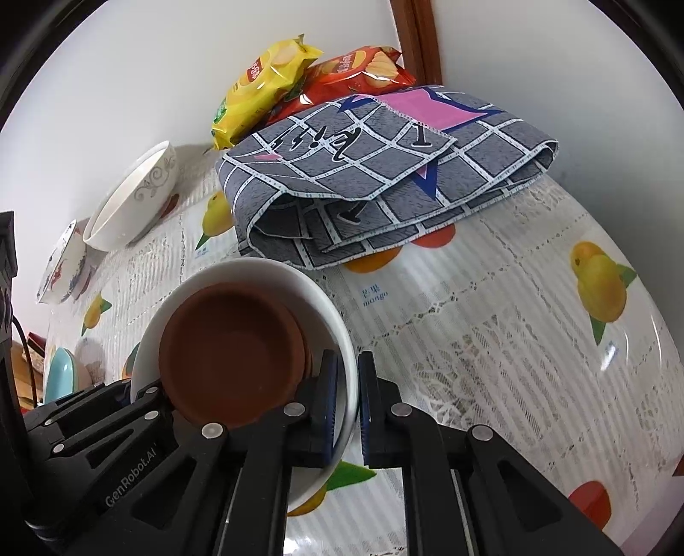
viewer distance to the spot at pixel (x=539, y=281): 140 millimeters
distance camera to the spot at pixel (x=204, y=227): 242 millimeters
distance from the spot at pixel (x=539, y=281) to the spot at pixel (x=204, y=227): 301 millimeters
